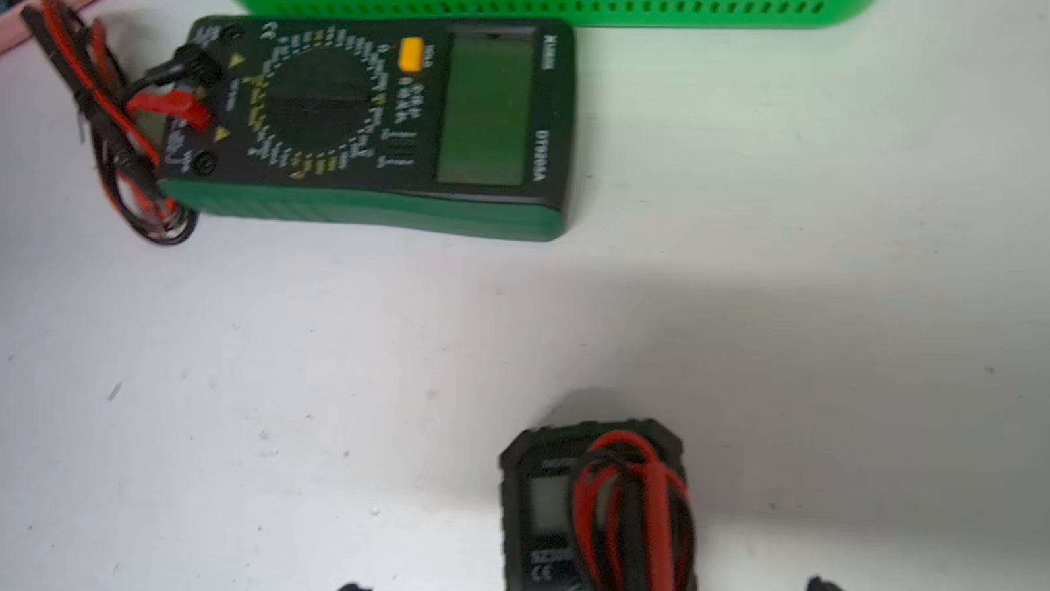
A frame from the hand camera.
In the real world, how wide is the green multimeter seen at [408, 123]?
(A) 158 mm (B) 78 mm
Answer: (B) 78 mm
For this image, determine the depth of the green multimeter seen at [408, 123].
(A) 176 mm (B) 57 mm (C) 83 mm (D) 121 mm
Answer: (A) 176 mm
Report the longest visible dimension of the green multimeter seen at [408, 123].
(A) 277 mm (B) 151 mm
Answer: (B) 151 mm
